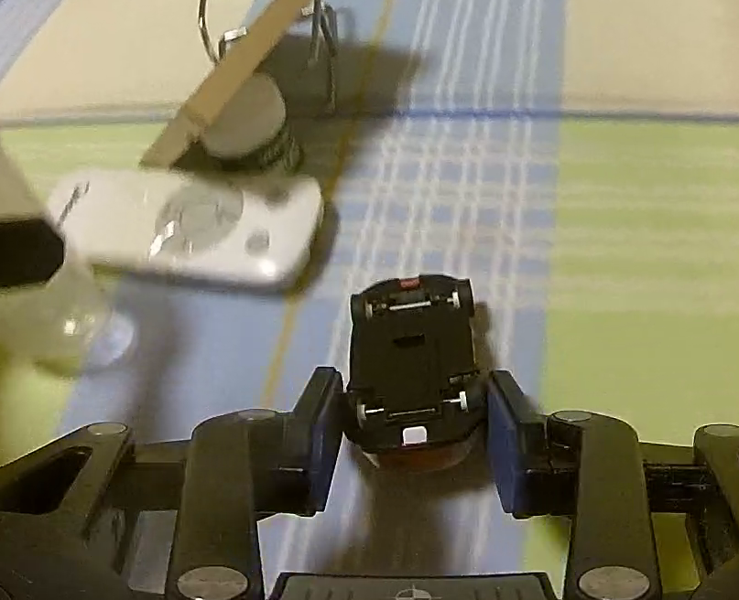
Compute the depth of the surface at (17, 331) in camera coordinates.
18.3 centimeters
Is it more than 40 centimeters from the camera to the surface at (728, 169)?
no
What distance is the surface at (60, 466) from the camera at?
8.4 centimeters
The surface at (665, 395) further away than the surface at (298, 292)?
no
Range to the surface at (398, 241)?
21.0 centimeters
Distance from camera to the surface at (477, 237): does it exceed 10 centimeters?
yes
